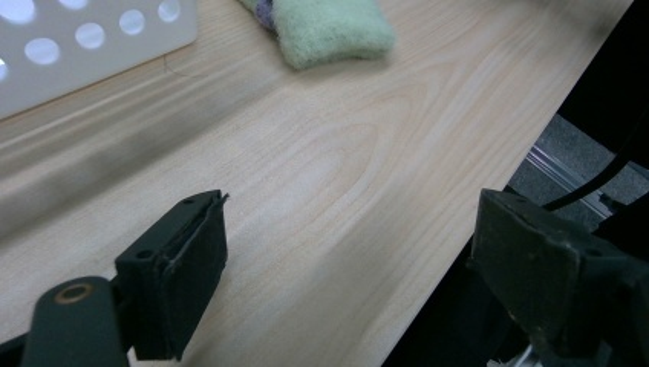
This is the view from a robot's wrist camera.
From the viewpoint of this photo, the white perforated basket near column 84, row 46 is 11.3 centimeters away.
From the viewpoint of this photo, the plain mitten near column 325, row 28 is 14.8 centimeters away.
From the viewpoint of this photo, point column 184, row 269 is 6.8 centimeters away.
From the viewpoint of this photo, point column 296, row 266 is 11.3 centimeters away.
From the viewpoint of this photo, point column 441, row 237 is 13.3 centimeters away.
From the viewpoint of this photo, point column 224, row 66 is 14.9 centimeters away.
